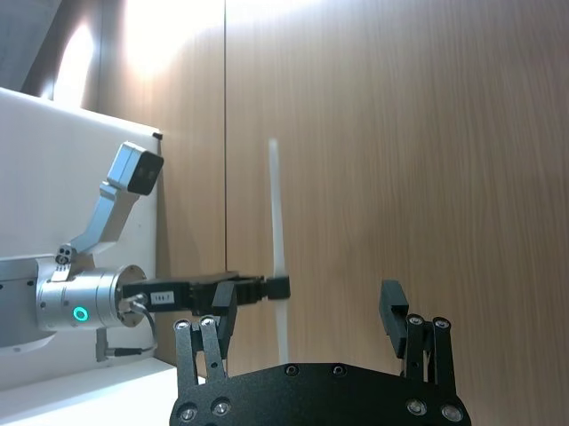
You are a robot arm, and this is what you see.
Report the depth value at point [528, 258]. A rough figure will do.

15 inches.

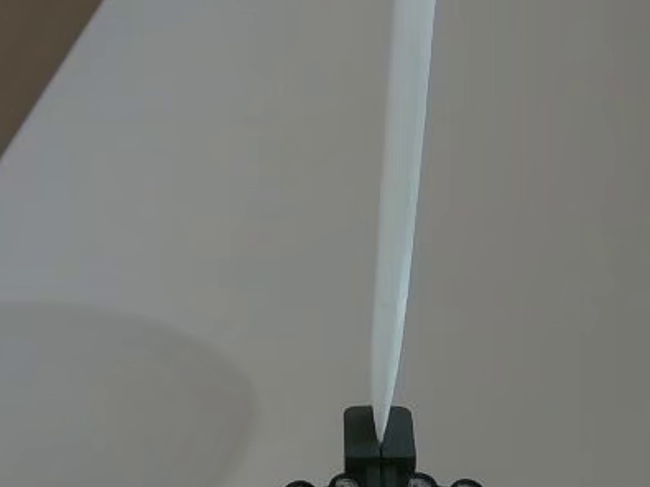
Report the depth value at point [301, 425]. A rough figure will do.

25 inches.

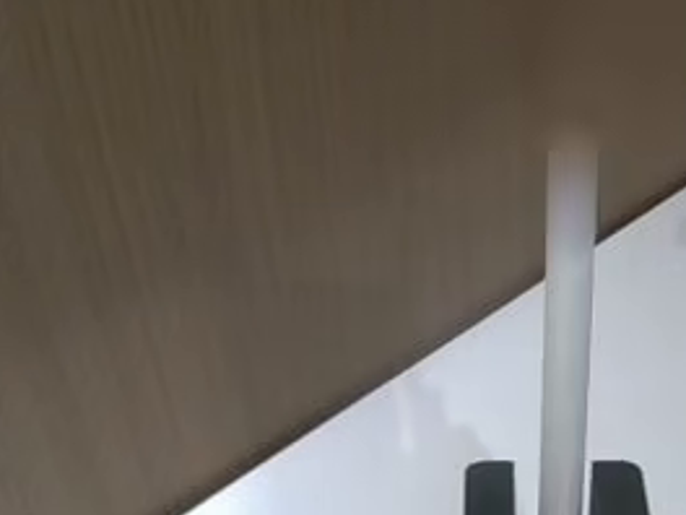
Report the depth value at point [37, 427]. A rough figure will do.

15 inches.

